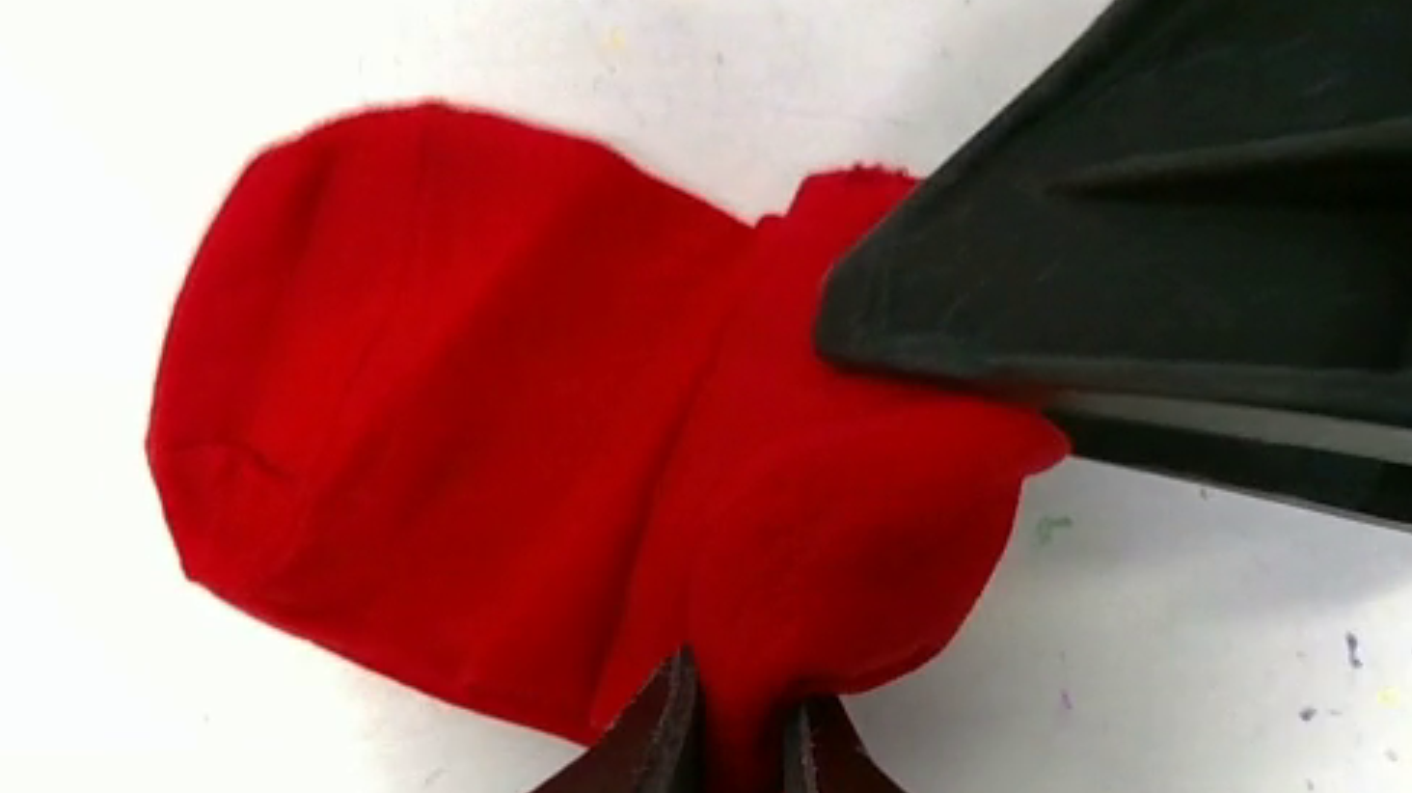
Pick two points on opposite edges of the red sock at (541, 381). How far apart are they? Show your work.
Physical span: about 11.4 cm
Edge pixels: (205, 236), (988, 575)
Span in pixels = sqrt((988 - 205)^2 + (575 - 236)^2) = 853 px
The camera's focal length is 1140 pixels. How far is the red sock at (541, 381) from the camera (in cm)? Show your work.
Depth = focal length * physical span / span in pixels = 1140 * 11.4 / 853 = 15.2 cm
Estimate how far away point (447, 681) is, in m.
0.160
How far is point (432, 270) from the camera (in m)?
0.155
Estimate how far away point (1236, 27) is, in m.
0.110
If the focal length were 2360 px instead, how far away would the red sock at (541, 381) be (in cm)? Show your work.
Depth = focal length * physical span / span in pixels = 2360 * 11.4 / 853 = 31.5 cm
